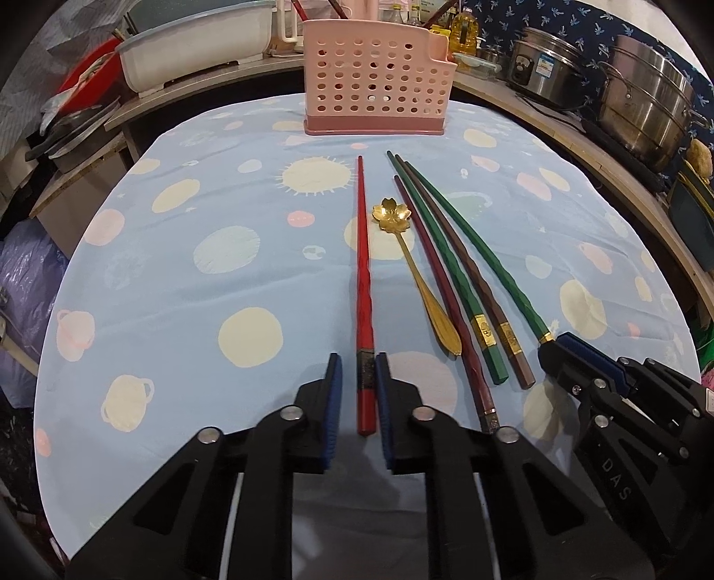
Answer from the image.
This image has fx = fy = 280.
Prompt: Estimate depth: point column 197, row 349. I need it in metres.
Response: 0.127 m

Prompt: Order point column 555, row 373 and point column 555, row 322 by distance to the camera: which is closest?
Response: Point column 555, row 373

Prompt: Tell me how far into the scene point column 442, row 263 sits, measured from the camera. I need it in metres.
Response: 0.170 m

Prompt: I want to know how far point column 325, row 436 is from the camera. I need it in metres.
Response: 0.072 m

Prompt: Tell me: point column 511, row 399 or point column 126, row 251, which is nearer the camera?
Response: Point column 511, row 399

